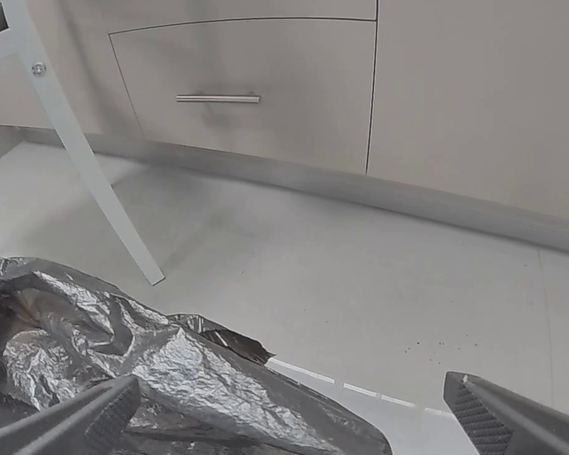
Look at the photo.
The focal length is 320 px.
- closest to cam between the spot at <94, 178> and the spot at <200, 230>? Use a full sentence.
- Of the spot at <94, 178> and the spot at <200, 230>, the shallower in depth is the spot at <94, 178>.
- How far into the scene is the spot at <91, 105>, counting from the camera? No need to be exact. Use a full sentence.
- The estimated depth of the spot at <91, 105> from the camera is 0.61 m.
- Guess how far the spot at <386, 188> is from the lens. No need to be exact. Use a full sentence.
- From the viewpoint of this photo, the spot at <386, 188> is 0.55 m away.
- Distance, the spot at <259, 84> to the spot at <91, 105>? No need to be exact. Use a full sentence.
- The vector from the spot at <259, 84> to the spot at <91, 105> has a length of 0.43 m.
- How far is the spot at <349, 321> from me, looking through this camera? No need to be exact. Use a full sentence.
- Along the camera's viewing axis, the spot at <349, 321> is 0.44 m out.
- which is nearer, the spot at <497, 432> or the spot at <259, 84>
Use a full sentence.
- Of the two, the spot at <497, 432> and the spot at <259, 84>, the one nearest the camera is the spot at <497, 432>.
- What is the Euclidean distance between the spot at <386, 188> and the spot at <94, 178>? No need to be exact. Use a full sentence.
- Between the spot at <386, 188> and the spot at <94, 178>, the distance is 0.46 m.
- I want to know how far the spot at <349, 321> is from the spot at <200, 230>. No need to be exact. Use a full sentence.
- As the crow flies, the spot at <349, 321> to the spot at <200, 230> is 0.31 m.
